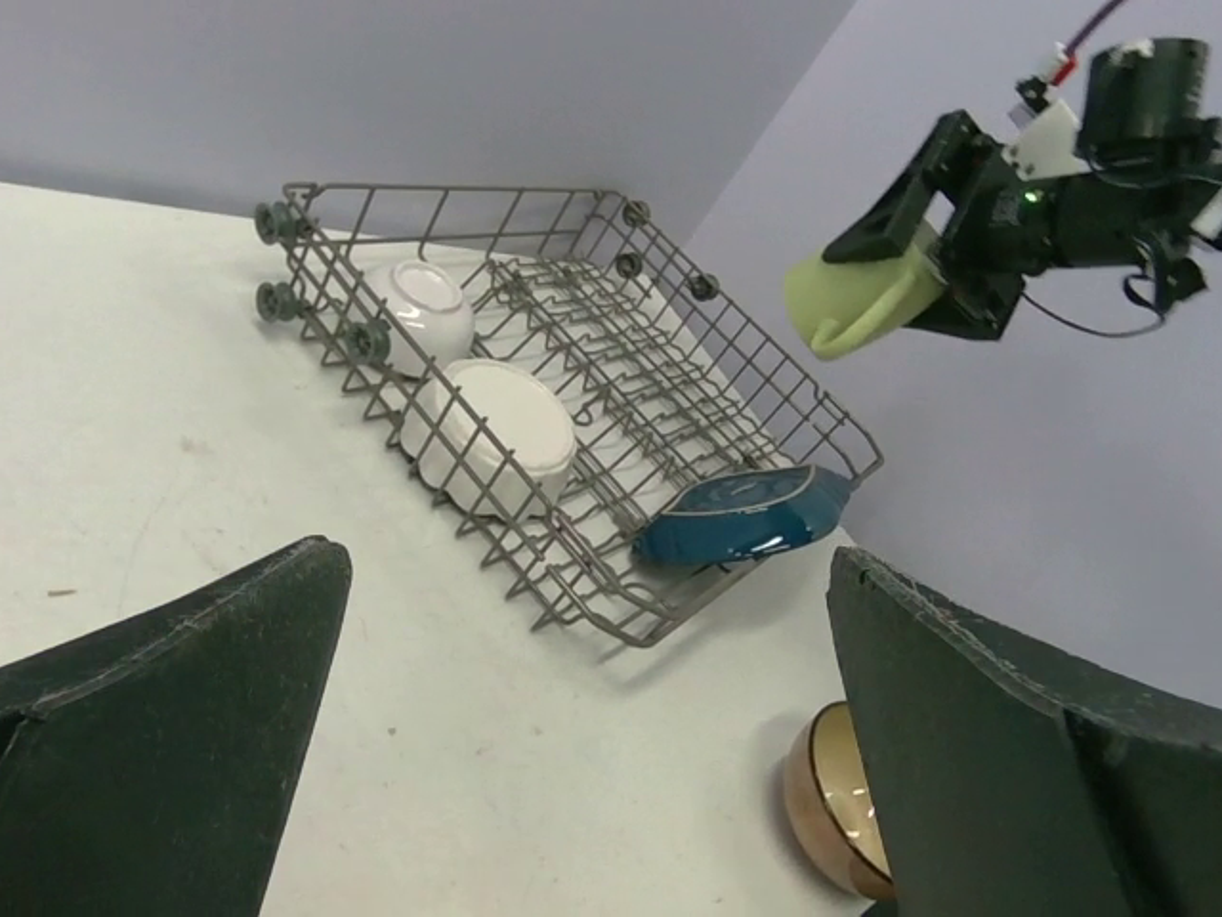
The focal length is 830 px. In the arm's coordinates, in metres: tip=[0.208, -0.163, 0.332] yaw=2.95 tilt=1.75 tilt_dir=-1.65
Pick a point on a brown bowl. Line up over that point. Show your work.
Brown bowl: at (827, 803)
Spot straight below the gripper: below the image
Error right in the image ~ 0.320 m
Error up in the image ~ 0.171 m
Image right, in the arm's axes = (cos(yaw), sin(yaw)) = (cos(2.95), sin(2.95)) = (-0.982, 0.190)
Image up, in the arm's axes = (-sin(yaw), cos(yaw)) = (-0.190, -0.982)
Move = error right * image right + error up * image up = 0.320 * (-0.982, 0.190) + 0.171 * (-0.190, -0.982) = (-0.347, -0.107) m
New position = tip + move = (0.208, -0.163) + (-0.347, -0.107) = (-0.139, -0.270) m
Distance to move = sqrt((-0.347)**2 + (-0.107)**2) = 0.363 m
Already lined up (within 0.02 m)? 0.363 >= 0.02, so no
